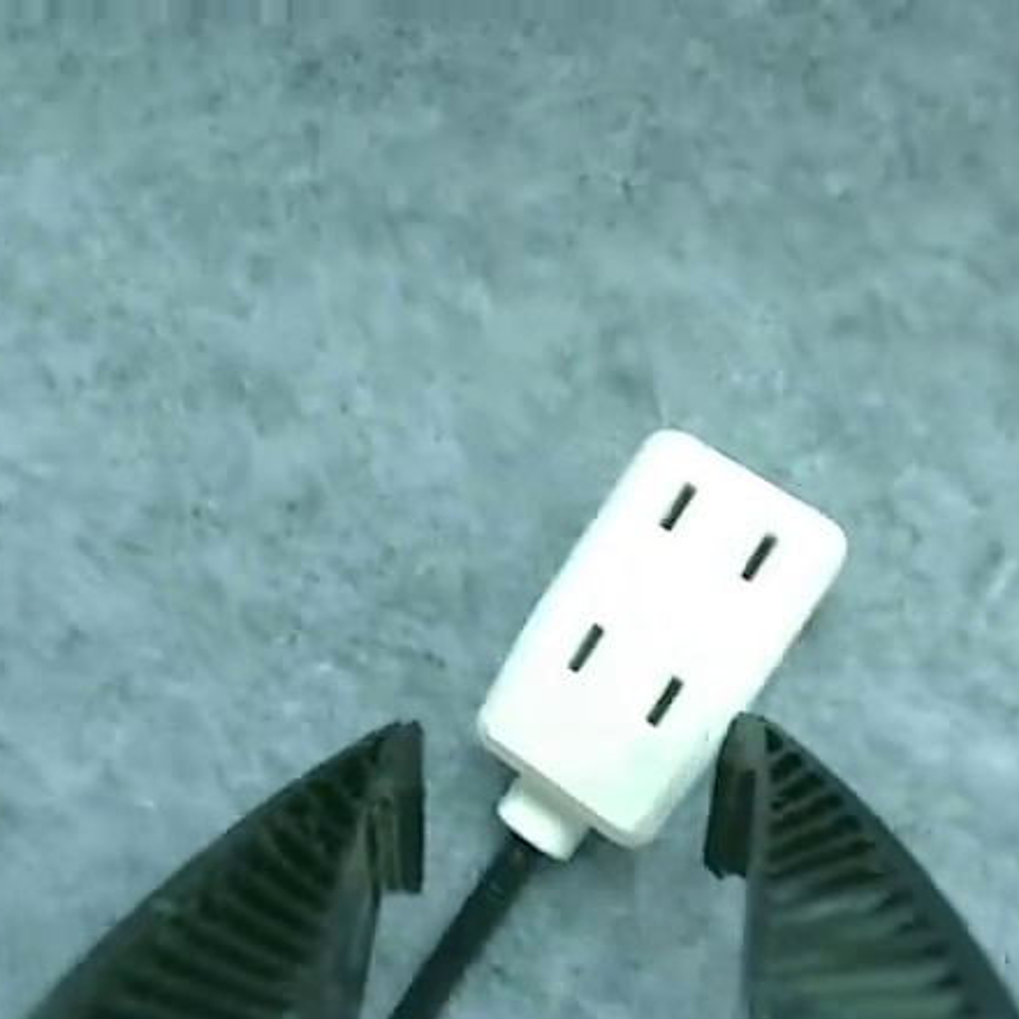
How long does the white outlet block at [668, 631] measure from end to end? I'd guess 56 mm.
The white outlet block at [668, 631] — how wide is it in reality? 28 mm, roughly.
Guess how far the white outlet block at [668, 631] is from the lens. About 131 mm from the camera.
